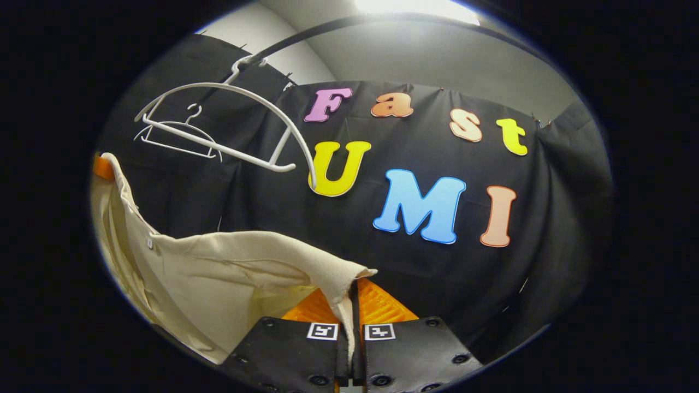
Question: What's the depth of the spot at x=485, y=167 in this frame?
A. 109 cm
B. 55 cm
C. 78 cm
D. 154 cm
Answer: B

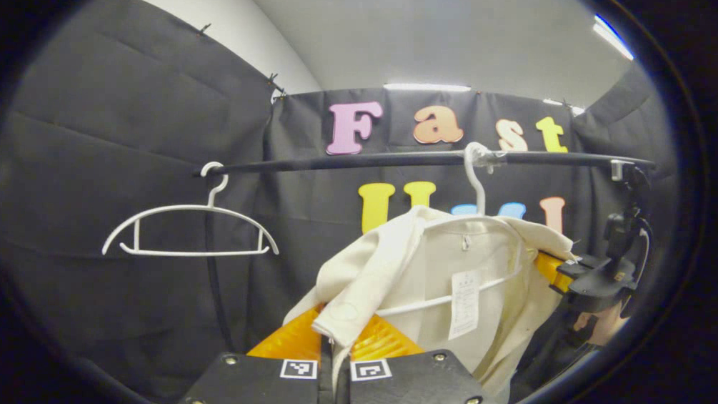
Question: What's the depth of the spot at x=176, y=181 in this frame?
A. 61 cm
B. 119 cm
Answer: A

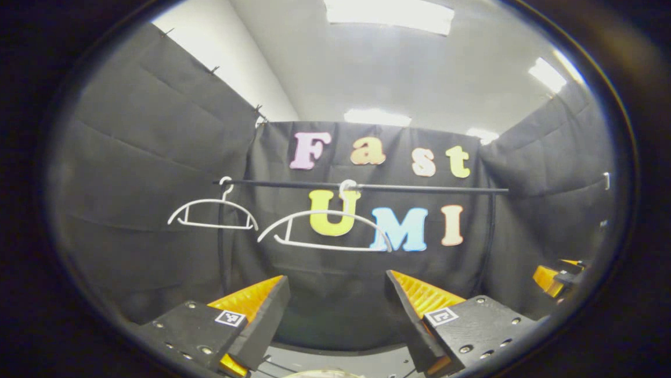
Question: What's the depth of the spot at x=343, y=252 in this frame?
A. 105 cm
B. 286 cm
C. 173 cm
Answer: A

